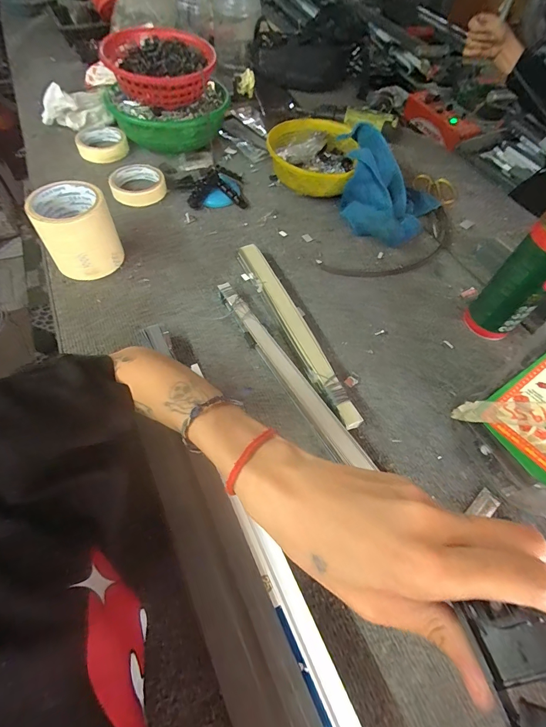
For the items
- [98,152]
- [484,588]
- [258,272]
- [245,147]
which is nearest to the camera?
[484,588]

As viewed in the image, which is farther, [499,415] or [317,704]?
[499,415]

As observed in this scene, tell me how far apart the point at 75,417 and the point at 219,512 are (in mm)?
144

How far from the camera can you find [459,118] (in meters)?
1.553

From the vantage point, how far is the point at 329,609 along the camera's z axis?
1.014 ft

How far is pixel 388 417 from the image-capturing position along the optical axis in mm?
422

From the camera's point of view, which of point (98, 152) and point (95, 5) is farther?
point (95, 5)

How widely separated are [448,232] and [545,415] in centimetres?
44.9

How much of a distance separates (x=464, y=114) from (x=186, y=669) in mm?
2086

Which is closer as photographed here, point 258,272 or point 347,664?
point 347,664

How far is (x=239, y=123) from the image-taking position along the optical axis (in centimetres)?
76.7

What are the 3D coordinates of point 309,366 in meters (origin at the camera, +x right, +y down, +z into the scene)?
(0.046, 0.004, 0.430)

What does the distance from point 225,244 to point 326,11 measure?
886 mm

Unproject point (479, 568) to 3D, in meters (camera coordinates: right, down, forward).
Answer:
(0.075, 0.075, 0.127)

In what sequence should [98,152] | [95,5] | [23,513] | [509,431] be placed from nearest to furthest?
1. [23,513]
2. [509,431]
3. [98,152]
4. [95,5]

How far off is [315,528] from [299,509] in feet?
0.040

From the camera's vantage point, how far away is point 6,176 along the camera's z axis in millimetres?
1628

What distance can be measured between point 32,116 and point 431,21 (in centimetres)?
214.3

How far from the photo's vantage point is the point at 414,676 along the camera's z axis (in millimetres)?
292

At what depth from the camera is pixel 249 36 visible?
875 mm

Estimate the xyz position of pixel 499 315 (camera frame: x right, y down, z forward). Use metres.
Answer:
(0.302, -0.064, 0.462)

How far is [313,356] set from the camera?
0.435 m

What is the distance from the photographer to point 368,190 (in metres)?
0.602
